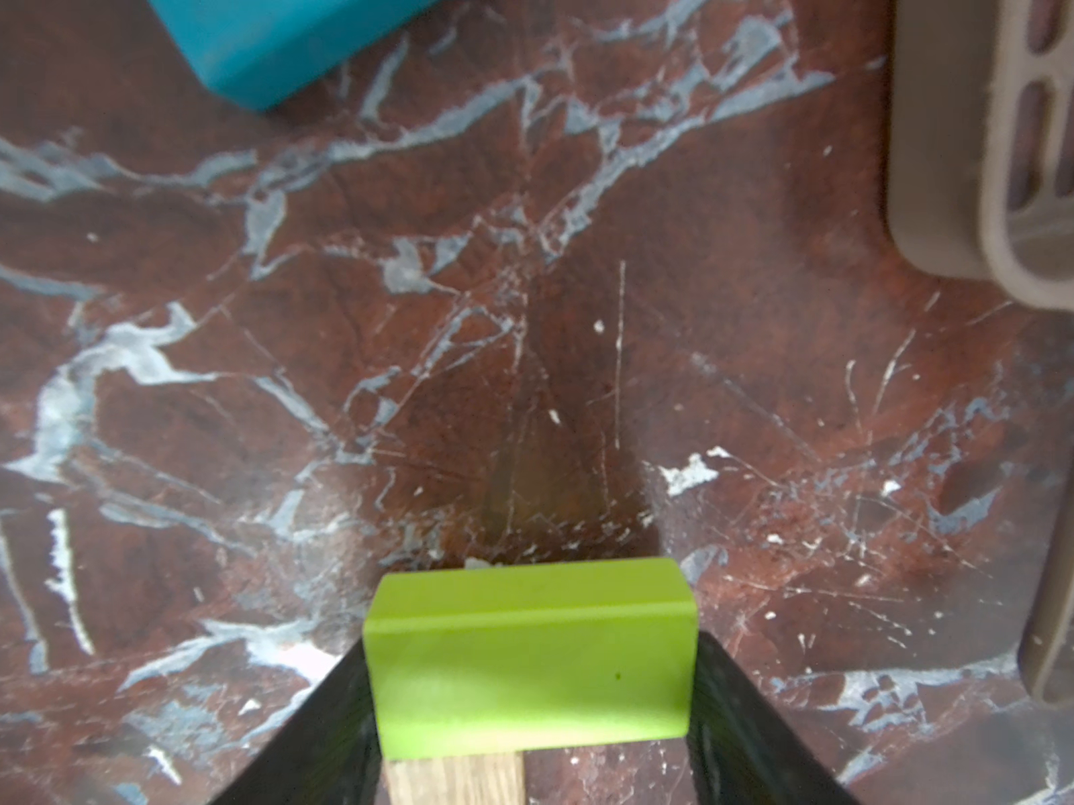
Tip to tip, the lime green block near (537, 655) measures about 6.0 cm.
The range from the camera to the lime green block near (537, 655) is 8.1 cm.
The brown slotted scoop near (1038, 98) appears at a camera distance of 8.4 cm.
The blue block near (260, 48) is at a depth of 5.6 cm.
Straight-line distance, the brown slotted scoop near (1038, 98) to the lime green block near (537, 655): 13.3 cm.
